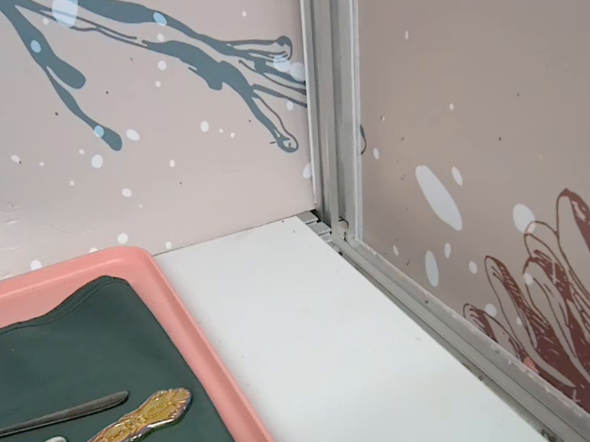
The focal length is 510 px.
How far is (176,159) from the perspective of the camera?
0.537 meters

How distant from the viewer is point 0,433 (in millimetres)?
279

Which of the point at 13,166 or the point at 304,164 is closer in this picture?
the point at 13,166

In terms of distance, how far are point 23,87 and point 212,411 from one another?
0.337 meters

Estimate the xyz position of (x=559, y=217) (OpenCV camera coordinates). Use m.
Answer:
(0.174, 0.000, 0.346)

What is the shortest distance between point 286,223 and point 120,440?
285mm

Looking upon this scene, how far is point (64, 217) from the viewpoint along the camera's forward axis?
0.499 metres

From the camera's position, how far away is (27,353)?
342 mm

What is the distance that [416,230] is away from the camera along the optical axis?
0.495 m

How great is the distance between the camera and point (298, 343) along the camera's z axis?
1.115 ft

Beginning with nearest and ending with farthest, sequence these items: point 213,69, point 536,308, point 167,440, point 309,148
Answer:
point 167,440 → point 536,308 → point 213,69 → point 309,148

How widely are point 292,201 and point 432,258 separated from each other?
18.2cm

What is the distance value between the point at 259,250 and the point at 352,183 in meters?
0.157

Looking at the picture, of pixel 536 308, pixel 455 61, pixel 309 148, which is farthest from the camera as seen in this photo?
pixel 309 148

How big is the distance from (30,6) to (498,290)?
44.0cm

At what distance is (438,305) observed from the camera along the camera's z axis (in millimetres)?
476

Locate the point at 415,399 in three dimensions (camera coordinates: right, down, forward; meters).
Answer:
(0.070, 0.097, 0.287)

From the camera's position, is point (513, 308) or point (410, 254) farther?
point (410, 254)

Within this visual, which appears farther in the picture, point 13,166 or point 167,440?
point 13,166

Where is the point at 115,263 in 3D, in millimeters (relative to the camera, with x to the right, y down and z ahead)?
(-159, 38, 457)

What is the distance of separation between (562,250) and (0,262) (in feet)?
1.552

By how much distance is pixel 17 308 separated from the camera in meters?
0.409

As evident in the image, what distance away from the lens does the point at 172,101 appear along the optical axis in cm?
52.6
